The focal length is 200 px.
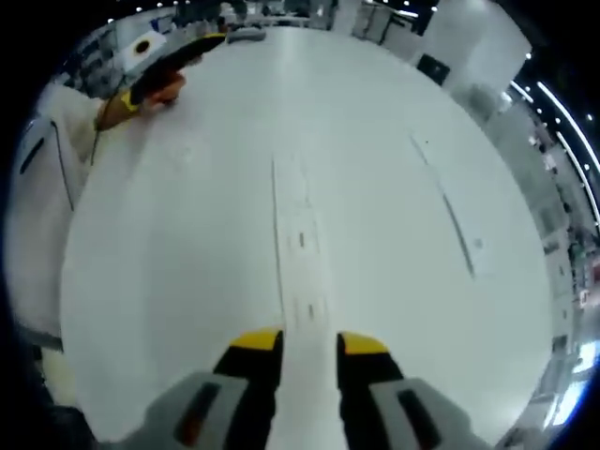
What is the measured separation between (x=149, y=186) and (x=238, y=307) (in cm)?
17.6

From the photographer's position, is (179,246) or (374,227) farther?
(374,227)

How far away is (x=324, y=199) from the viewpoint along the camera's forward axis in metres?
0.192

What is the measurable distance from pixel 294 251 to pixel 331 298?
0.050 m

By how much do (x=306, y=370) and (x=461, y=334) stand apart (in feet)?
0.605

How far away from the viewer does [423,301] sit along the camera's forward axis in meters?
0.169

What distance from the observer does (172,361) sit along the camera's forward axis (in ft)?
0.375

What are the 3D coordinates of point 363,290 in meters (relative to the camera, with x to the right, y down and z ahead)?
(0.048, 0.042, 0.164)

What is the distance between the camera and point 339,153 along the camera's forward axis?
22.2 cm

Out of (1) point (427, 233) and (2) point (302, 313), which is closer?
(2) point (302, 313)

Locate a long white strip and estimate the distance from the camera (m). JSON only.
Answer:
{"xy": [298, 239], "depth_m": 0.172}

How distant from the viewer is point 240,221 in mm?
170

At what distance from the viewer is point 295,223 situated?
0.177m

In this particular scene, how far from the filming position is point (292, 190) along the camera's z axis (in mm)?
190

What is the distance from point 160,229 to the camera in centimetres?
15.4

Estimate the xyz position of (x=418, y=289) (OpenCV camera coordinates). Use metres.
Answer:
(0.111, 0.048, 0.172)

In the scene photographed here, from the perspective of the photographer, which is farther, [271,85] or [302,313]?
[271,85]
